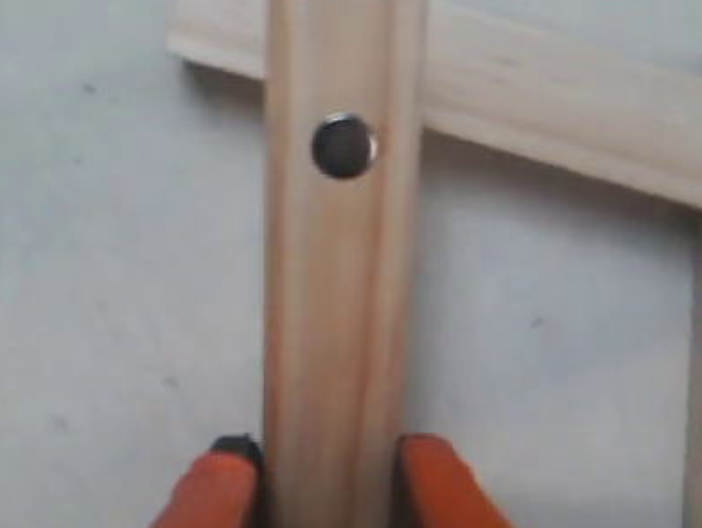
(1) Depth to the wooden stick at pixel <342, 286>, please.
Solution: The wooden stick at pixel <342, 286> lies at roughly 3.8 in from the camera.
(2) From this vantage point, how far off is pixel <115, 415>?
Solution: Pixel <115, 415> appears at a camera distance of 5.5 in.
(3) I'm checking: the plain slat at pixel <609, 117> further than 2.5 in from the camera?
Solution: yes
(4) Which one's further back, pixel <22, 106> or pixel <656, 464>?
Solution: Between pixel <22, 106> and pixel <656, 464>, the greater distance from the camera belongs to pixel <656, 464>.
